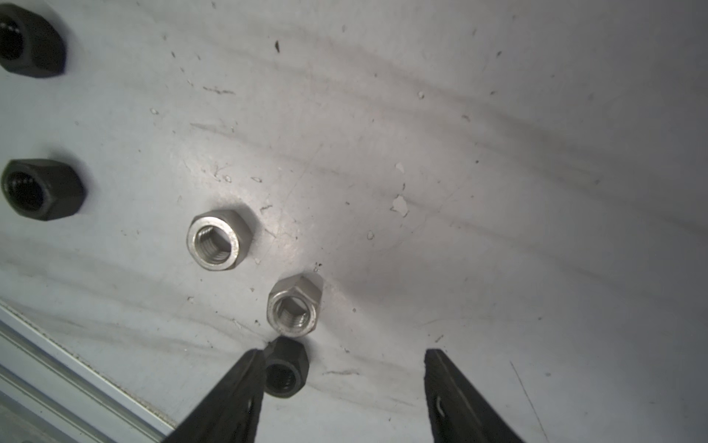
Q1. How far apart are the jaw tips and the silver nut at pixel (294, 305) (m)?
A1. ~0.037 m.

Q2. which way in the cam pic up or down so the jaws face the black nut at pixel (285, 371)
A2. Down.

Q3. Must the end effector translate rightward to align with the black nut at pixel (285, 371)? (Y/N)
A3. N.

